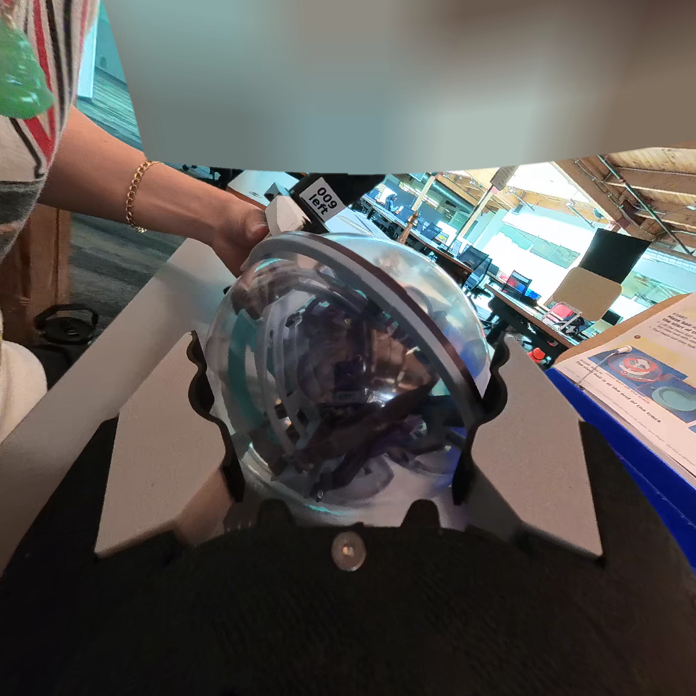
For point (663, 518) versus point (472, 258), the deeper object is point (472, 258).
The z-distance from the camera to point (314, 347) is 11.6 cm.
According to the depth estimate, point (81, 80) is 370.2 cm from the camera.
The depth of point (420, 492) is 12.1 cm.
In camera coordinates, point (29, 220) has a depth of 60.5 cm.
